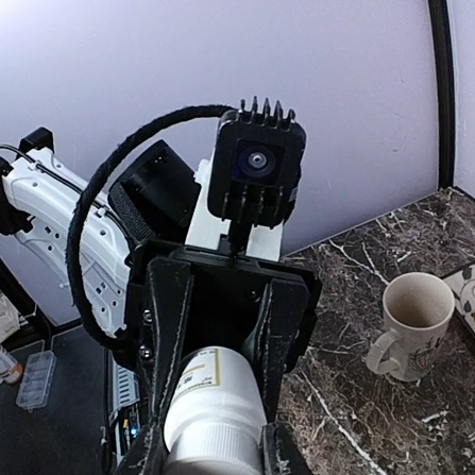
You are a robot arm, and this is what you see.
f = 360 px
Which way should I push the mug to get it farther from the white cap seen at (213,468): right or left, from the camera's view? Right
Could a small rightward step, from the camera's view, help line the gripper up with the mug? Yes
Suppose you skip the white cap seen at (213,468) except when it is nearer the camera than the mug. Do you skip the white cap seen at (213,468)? No
